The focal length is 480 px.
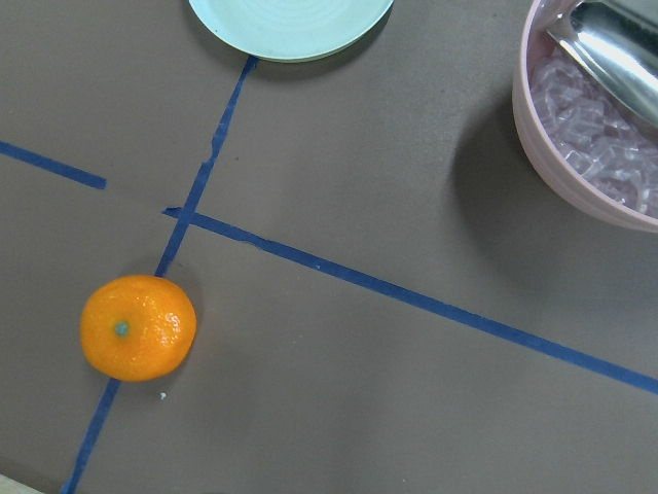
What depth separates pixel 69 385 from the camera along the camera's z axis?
35.9cm

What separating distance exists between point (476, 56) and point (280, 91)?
0.162m

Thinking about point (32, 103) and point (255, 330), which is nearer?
point (255, 330)

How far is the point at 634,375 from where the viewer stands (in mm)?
342

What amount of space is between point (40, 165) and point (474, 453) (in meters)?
0.404

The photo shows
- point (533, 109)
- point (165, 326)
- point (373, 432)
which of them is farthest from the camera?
point (373, 432)

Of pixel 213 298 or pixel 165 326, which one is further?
pixel 213 298

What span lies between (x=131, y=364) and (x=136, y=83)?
231 millimetres

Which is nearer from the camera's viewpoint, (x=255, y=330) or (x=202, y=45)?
(x=255, y=330)

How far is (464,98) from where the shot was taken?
380 mm

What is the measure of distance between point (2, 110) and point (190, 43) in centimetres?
16.7

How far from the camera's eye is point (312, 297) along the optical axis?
36.1 centimetres

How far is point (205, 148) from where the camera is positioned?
383mm

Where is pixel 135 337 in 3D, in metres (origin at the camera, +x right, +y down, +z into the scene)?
(-0.126, 0.059, 0.307)

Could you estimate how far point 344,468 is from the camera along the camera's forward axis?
13.45 inches

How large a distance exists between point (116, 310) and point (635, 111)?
36.4cm

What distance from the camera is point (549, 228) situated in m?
0.361

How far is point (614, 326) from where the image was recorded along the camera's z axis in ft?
1.142

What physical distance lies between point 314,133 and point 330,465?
25.2 centimetres

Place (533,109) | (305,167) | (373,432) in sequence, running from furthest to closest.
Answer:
(305,167) > (373,432) > (533,109)

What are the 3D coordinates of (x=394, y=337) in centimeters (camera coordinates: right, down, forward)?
(4.8, 6.8, 35.4)

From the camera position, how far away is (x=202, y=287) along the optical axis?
14.42 inches

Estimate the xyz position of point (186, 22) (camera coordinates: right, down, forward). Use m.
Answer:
(-0.121, -0.189, 0.402)
